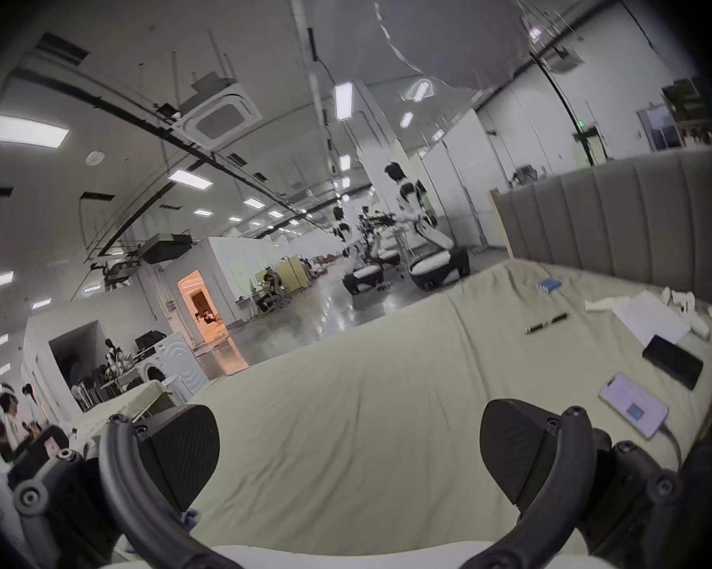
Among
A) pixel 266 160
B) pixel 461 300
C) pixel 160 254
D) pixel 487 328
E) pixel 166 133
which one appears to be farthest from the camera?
pixel 266 160

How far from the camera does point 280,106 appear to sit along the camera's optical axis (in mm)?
4914

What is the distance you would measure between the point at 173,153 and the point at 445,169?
19.788 ft

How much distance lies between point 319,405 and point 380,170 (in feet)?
20.63

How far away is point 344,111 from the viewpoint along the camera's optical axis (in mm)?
3957

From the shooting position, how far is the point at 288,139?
647.0 cm

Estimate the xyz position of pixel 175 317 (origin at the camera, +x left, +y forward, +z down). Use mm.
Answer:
(5999, 6260, 1048)

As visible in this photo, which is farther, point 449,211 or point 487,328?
point 449,211

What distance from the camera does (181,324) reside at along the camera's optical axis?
6.40 meters

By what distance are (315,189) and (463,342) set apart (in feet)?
28.13

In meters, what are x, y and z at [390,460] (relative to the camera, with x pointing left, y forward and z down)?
(-0.068, 0.352, 0.324)

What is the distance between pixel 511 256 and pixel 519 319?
682 mm

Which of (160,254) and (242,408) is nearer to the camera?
(242,408)

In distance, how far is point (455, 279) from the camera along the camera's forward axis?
254.6 cm

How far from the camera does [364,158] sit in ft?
19.12

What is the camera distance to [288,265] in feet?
25.11

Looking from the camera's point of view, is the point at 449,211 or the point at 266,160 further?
the point at 266,160

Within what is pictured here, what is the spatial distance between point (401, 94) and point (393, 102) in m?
0.40

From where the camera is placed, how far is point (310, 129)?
21.021 ft

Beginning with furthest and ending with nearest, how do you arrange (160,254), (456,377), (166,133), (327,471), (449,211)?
(160,254) > (449,211) > (166,133) > (456,377) > (327,471)

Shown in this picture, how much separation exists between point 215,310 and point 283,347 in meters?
5.19

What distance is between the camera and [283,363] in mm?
1064

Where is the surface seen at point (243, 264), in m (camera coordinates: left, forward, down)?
(4.053, 7.796, -0.755)
